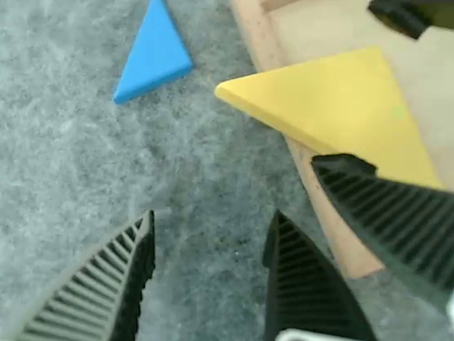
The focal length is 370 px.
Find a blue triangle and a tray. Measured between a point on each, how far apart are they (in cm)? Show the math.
Blue triangle: at (152, 54), depth: about 15.5 cm
Tray: at (269, 58), depth: about 14.6 cm
Offset in the image plane: about 4.7 cm
Depth offset = 15.5 - 14.6 = 0.9 cm
Total distance = sqrt(offset in the image plane^2 + depth offset^2) = sqrt(4.7^2 + 0.9^2) = 4.8 cm
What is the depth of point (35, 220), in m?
0.153
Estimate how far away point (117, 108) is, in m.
0.159
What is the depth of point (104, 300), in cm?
9.4
